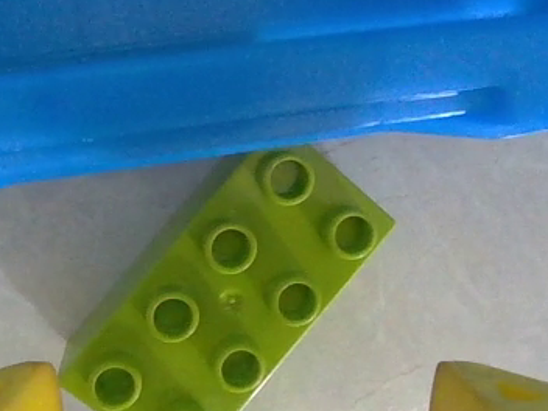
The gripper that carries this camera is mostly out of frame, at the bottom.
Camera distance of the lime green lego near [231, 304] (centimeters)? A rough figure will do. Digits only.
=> 11
